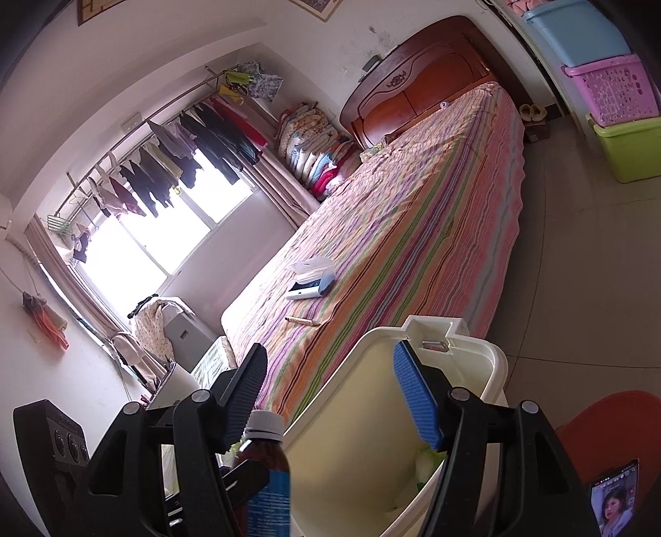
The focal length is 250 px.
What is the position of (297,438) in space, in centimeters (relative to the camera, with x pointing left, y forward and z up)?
(3.5, 23.3, -16.7)

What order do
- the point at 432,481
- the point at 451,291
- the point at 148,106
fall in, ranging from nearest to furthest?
the point at 432,481 → the point at 451,291 → the point at 148,106

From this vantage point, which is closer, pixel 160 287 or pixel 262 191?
pixel 160 287

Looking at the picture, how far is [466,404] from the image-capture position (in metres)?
0.066

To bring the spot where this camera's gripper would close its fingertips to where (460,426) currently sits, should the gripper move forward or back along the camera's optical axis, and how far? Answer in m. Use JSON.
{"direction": "back", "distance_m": 0.072}

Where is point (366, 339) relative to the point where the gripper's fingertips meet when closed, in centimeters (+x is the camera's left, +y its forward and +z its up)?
(-3.9, 15.0, -2.8)

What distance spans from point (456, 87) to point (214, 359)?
212.2 cm

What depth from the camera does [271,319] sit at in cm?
62.5

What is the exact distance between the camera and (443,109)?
4.350 feet

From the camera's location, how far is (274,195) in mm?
2833

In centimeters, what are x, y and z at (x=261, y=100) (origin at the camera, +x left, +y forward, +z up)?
(89.7, 262.2, 235.7)

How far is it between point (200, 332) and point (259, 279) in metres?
1.166

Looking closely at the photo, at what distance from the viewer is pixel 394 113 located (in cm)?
176.1

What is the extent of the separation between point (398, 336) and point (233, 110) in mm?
2893

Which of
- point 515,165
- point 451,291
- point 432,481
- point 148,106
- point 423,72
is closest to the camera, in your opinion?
point 432,481

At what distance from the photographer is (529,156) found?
3.263 ft

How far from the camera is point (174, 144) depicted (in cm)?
172.2

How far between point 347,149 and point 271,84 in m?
1.143

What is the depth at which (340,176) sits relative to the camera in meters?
2.411

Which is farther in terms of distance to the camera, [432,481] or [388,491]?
[388,491]

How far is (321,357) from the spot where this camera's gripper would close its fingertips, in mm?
252

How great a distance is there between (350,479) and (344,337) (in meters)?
0.211

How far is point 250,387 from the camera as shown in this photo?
8.8 centimetres

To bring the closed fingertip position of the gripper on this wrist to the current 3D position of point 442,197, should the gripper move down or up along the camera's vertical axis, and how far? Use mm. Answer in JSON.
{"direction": "up", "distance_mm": 229}

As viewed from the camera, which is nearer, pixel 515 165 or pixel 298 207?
pixel 515 165

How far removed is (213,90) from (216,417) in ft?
10.927

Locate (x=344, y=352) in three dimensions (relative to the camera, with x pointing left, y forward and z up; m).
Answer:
(-0.022, 0.379, -0.108)
